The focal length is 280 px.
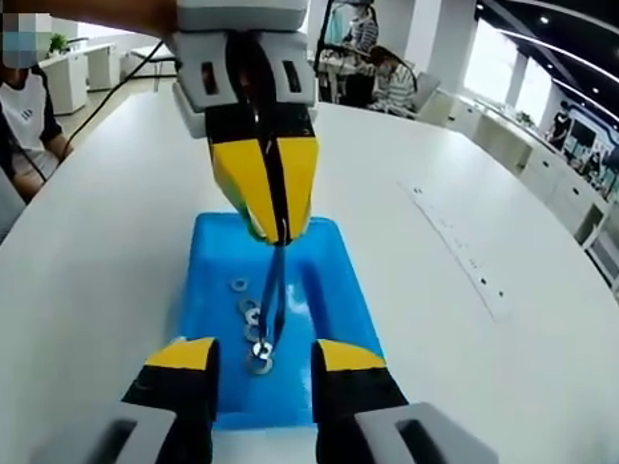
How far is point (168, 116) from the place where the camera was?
0.513 metres

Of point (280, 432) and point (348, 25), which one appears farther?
point (348, 25)

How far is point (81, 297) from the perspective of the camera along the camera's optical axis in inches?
7.06

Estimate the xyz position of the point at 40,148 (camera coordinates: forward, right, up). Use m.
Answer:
(0.523, -0.799, 0.246)

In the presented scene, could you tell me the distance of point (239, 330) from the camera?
0.204 metres

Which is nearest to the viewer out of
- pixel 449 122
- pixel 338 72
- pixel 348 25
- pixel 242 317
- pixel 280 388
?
pixel 280 388

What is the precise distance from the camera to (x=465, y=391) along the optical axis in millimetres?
197

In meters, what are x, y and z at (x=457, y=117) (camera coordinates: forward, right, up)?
(2.821, 1.817, 1.303)

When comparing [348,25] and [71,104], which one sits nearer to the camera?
[348,25]

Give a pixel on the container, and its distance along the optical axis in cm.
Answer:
[226,403], 15.8 cm

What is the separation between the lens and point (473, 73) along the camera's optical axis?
3.771 metres

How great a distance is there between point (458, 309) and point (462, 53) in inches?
180.54

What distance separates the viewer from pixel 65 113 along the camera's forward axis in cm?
211.2

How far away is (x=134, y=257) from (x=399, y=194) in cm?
38.4

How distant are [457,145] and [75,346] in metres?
1.010

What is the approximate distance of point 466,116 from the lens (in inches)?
104.12

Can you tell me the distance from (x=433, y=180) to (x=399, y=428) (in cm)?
53.8

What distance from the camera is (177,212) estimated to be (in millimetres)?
293

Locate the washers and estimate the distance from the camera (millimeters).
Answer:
(246,310), 218 millimeters

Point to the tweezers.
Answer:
(274, 285)
